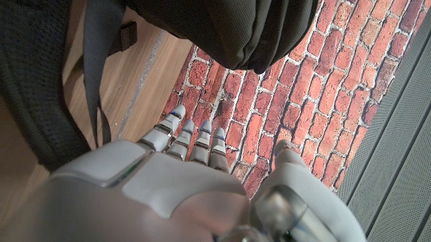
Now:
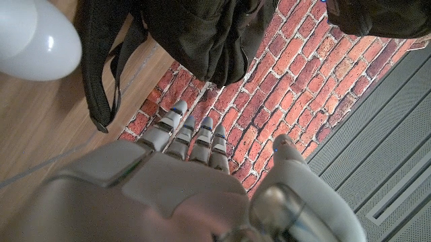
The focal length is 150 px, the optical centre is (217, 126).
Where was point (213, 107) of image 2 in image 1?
[233, 119]
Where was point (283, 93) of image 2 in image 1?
[309, 79]
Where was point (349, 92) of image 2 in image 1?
[387, 56]
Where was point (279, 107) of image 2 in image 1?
[308, 97]
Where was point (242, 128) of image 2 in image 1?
[271, 135]
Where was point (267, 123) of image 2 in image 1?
[299, 120]
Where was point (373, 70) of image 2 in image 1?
[408, 23]
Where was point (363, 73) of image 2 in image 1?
[397, 30]
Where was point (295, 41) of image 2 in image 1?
hidden
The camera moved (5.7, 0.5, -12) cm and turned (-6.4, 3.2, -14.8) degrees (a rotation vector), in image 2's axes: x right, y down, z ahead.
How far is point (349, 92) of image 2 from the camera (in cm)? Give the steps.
Same point in image 1: (387, 56)
Lens distortion: small, but non-square pixels can throw off triangulation
Estimated depth ≈ 77.2 cm
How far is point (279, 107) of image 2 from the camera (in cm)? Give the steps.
Same point in image 1: (308, 97)
Lens distortion: small
With the camera's turn undone = (308, 97) rotated by (6.4, -3.2, 14.8) degrees = (305, 104)
Parallax in x = 305 - 279 = 26 px
Pixels from centre = 305 - 217 = 88 px
Depth = (focal length · move right - pixels from centre · move ahead) / parallax = (150 · 5.7 - 88 · (-12)) / 26 = (855 - (-1056)) / 26 = 1911 / 26 = 73.5 cm
